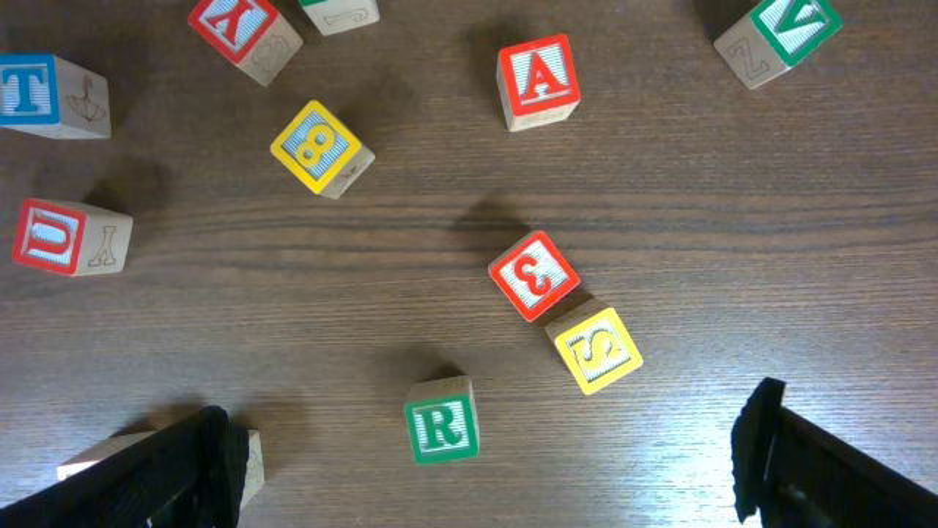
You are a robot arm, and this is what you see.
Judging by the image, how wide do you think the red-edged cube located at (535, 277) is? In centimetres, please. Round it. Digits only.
3

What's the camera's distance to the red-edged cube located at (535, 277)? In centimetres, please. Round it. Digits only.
21

